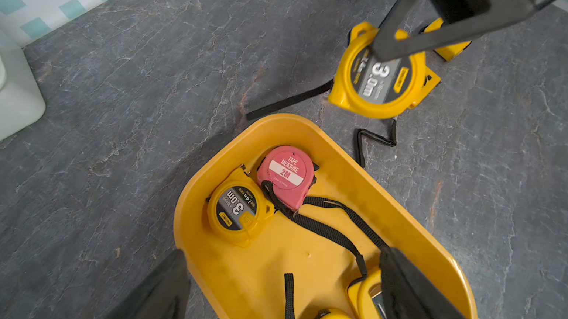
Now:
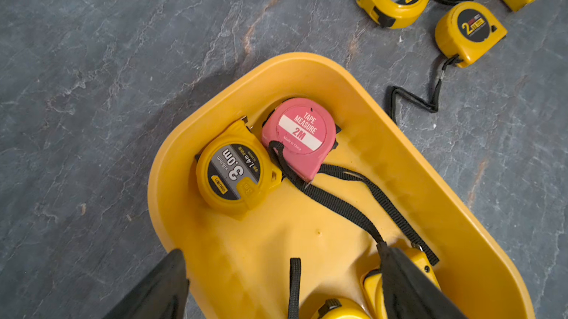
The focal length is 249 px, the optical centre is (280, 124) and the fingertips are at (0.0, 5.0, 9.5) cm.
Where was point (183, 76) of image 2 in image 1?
[194, 138]
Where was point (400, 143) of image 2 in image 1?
[362, 176]
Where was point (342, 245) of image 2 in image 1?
[329, 264]
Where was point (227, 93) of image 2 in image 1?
[228, 148]
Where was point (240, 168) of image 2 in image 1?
[241, 205]
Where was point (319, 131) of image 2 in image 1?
[301, 170]
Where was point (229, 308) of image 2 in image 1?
out of view
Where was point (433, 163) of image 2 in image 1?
[395, 188]
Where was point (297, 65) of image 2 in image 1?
[279, 122]
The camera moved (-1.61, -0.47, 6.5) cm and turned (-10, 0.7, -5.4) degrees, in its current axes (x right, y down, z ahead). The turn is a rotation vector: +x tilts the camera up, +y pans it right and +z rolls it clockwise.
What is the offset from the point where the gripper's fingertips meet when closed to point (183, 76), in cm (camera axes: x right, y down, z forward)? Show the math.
In image 1: (194, 138)
Lens distortion: small, but non-square pixels can throw off triangulation
Depth ≈ 24.3 cm
Right of the camera ≈ -9.5 cm
Down from the camera ≈ -4.4 cm
From the fingertips = (right, down, depth) − fingertips = (-9.5, -4.4, 24.3) − (0.0, 5.0, 9.5) = (-9.5, -9.4, 14.8) cm
Between the fingers? no
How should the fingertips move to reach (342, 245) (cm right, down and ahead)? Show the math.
In image 1: (329, 264)
Lens distortion: small
Corrected for the turn = (329, 264) rotated by (10, -0.7, 5.4) degrees = (312, 215)
Parallax in x = 312 − 342 = -30 px
Pixels from centre = 312 − 280 = 32 px
Depth = (focal length × move right − pixels from centre × move ahead) / parallax = (249 × (-1.61) − 32 × 6.5) / (-30) = (-400.89 − 208) / (-30) = -608.89 / (-30) = 20.3 cm
Right of the camera ≈ 5.0 cm
Down from the camera ≈ 9.3 cm
From the fingertips = (right, down, depth) − fingertips = (5.0, 9.3, 20.3) − (0.0, 5.0, 9.5) = (5.0, 4.3, 10.8) cm
Between the fingers? no
